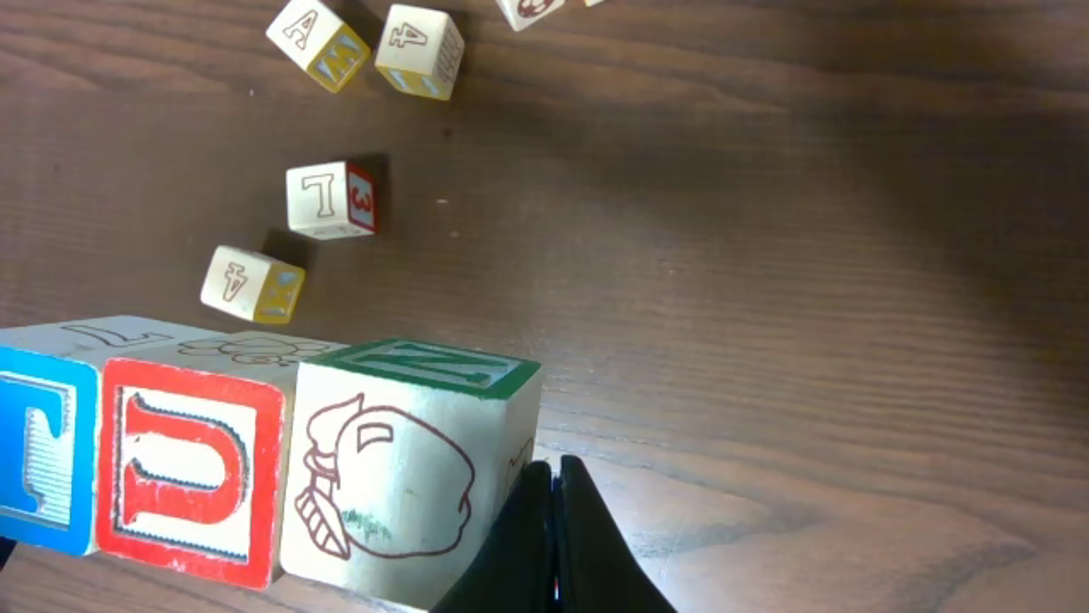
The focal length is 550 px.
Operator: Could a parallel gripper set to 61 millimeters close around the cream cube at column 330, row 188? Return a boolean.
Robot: true
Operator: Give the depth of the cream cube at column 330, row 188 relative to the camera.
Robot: 251 millimeters
